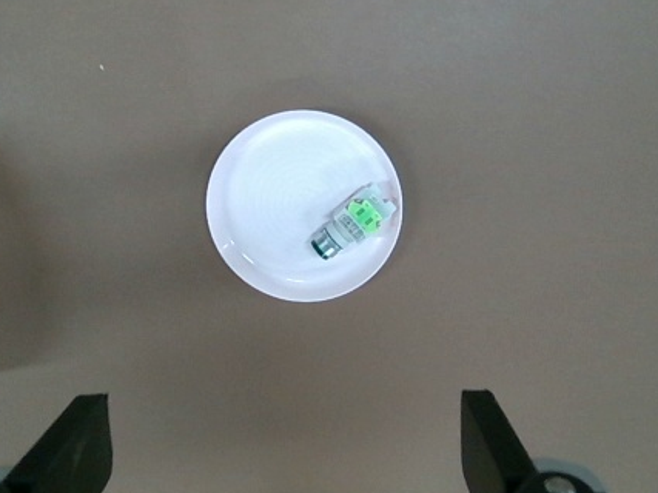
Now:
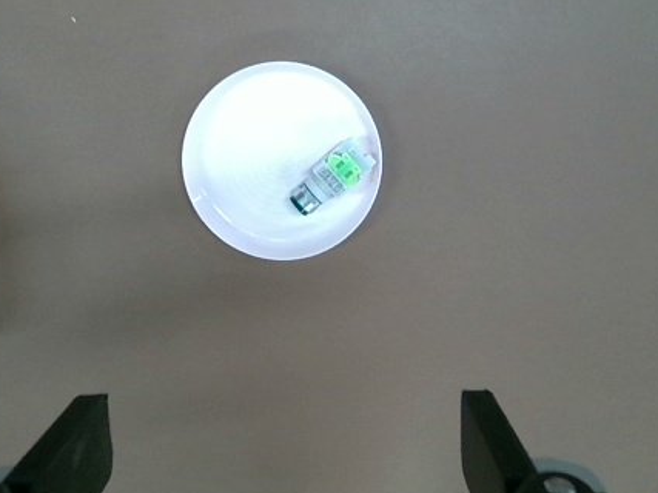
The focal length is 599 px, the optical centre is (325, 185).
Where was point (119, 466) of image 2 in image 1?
[149, 488]
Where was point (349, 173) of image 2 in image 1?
[369, 220]
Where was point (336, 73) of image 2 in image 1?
[357, 119]
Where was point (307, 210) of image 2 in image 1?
[327, 254]
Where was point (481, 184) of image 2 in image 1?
[502, 228]
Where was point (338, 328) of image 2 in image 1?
[358, 365]
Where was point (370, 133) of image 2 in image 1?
[390, 178]
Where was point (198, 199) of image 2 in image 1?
[224, 246]
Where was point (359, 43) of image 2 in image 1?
[381, 90]
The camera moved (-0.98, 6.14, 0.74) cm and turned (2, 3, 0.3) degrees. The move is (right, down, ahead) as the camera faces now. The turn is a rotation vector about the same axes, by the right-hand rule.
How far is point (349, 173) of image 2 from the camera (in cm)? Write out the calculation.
Match in image 1: (369, 220)
Lens distortion: small
Without the rotation = (369, 220) rotated by (-2, -3, -0.3) degrees = (338, 241)
Shift in y = 241 - 173 = 68 px
Pixels from centre = 241 - 185 = 56 px
Depth = (focal length * move down - pixels from centre * move ahead) / shift = (599 * 6.14 - 56 * 0.74) / 68 = (3677.86 - 41.44) / 68 = 3636.42 / 68 = 53.5 cm
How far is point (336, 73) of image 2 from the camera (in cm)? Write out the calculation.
Match in image 1: (357, 119)
Lens distortion: small
Without the rotation = (357, 119) rotated by (-2, -3, -0.3) degrees = (325, 140)
Shift in y = 140 - 73 = 67 px
Pixels from centre = 140 - 185 = -45 px
Depth = (focal length * move down - pixels from centre * move ahead) / shift = (599 * 6.14 - (-45) * 0.74) / 67 = (3677.86 - (-33.3)) / 67 = 3711.16 / 67 = 55.4 cm
